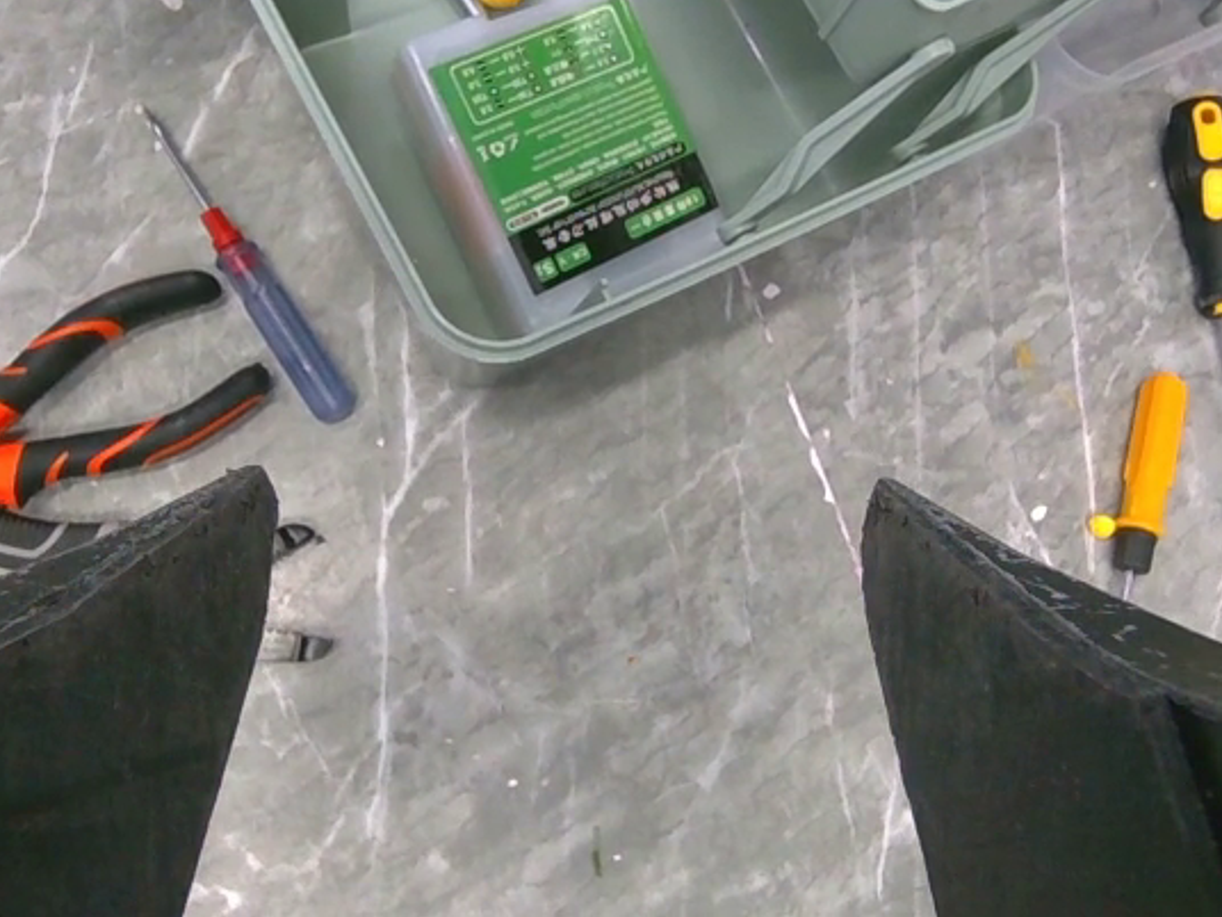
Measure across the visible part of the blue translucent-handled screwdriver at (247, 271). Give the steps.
Physical size: about 13.9 cm
Edge pixels: (141, 108), (343, 418)
Size in pixels = sqrt((343 - 141)^2 + (418 - 108)^2) = 370 px
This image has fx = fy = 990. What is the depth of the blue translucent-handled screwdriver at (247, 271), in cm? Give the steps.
Depth = focal length * physical size / size in pixels = 990 * 13.9 / 370 = 37.2 cm
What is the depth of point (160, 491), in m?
0.332
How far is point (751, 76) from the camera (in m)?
0.412
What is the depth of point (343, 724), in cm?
32.7
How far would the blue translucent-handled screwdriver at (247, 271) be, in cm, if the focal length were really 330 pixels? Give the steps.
Depth = focal length * physical size / size in pixels = 330 * 13.9 / 370 = 12.4 cm
